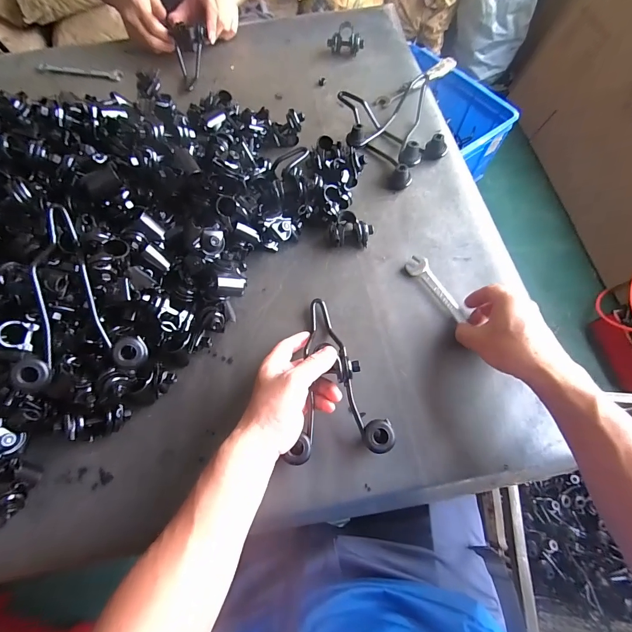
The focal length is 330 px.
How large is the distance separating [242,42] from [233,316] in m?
0.612

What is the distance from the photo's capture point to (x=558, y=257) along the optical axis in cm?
129.5

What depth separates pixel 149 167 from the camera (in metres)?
0.395

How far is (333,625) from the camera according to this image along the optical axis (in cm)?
33.3

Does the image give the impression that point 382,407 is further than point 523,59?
No

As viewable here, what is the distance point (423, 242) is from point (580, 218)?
1.363 meters

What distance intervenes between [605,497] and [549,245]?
1311 mm

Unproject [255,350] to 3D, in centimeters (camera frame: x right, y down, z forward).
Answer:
(-7.8, 4.4, 42.9)

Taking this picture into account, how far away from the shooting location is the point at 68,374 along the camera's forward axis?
1.114 ft

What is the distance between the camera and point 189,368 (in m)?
0.417

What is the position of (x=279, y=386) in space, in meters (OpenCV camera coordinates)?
(-0.035, 0.067, 0.316)

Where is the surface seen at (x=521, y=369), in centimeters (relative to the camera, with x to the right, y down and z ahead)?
(20.7, 5.4, 33.7)

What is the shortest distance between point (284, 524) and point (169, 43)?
0.836 meters

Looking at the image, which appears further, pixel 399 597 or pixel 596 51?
pixel 596 51

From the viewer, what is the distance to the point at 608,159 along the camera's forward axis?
1.269m

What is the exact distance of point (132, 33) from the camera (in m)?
0.665

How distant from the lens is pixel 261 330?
0.439m

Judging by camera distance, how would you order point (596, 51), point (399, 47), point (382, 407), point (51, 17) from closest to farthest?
point (382, 407)
point (399, 47)
point (596, 51)
point (51, 17)

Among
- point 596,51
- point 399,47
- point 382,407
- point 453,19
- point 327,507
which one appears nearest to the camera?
point 327,507

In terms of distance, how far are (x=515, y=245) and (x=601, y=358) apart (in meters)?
0.512

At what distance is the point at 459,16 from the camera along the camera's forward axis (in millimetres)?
1525

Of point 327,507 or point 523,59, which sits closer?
point 327,507

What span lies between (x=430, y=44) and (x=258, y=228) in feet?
5.708
